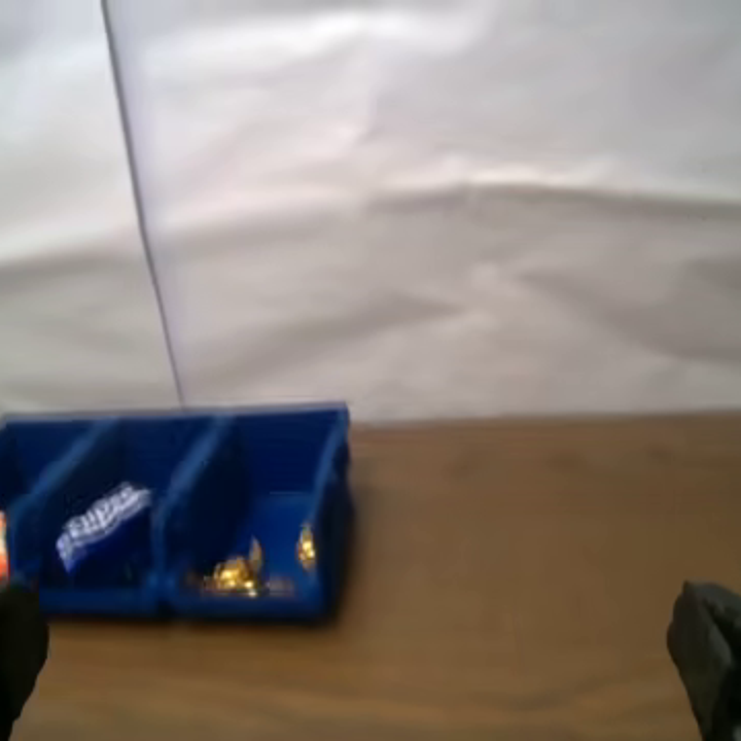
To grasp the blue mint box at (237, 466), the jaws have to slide left.
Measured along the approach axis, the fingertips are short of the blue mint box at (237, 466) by 0.349 metres.
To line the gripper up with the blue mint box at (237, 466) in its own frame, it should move 0.105 metres to the left and 0.233 metres down.
